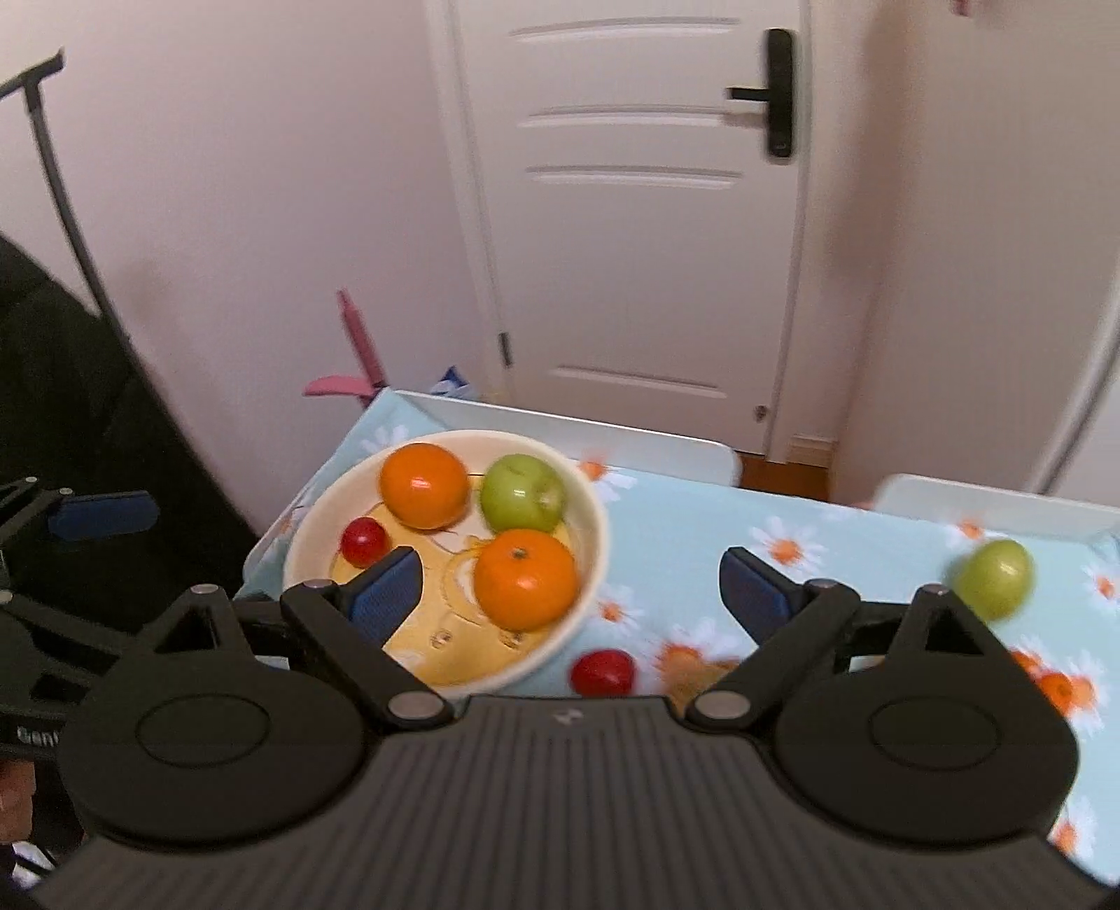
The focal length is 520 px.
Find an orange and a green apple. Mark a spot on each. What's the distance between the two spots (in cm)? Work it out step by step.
Orange: at (526, 579), depth ≈ 25.6 cm
Green apple: at (523, 491), depth ≈ 30.0 cm
Gap across the image ≈ 4.1 cm
Depth gap = 30.0 − 25.6 = 4.4 cm
Distance = √(gap across the image² + depth gap²) = √(4.1² + 4.4²) = 6.0 cm
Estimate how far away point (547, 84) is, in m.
0.95
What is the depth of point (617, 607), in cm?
29.1
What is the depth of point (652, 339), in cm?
129.9
